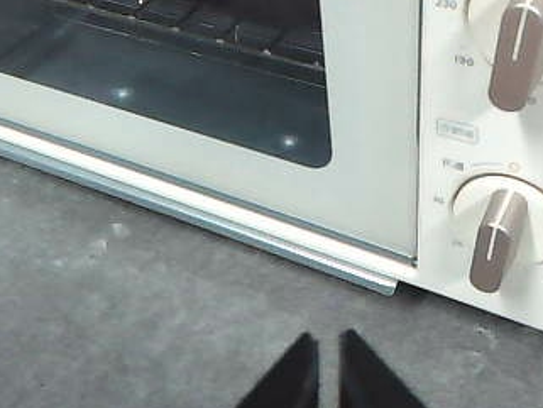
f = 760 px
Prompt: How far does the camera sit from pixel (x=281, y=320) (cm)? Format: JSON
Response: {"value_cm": 32.2}

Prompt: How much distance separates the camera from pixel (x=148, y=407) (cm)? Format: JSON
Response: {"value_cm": 30.1}

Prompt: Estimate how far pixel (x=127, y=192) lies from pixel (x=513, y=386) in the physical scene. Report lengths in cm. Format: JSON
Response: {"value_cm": 19.2}

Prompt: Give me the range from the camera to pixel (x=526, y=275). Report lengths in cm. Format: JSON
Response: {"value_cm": 25.7}

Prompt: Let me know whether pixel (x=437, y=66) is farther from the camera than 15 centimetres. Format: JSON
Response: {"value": true}

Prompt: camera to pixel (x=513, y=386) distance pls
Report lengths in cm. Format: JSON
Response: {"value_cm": 28.9}

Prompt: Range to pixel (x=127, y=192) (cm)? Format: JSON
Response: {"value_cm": 36.4}

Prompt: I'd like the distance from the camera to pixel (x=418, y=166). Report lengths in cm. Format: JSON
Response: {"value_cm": 25.4}

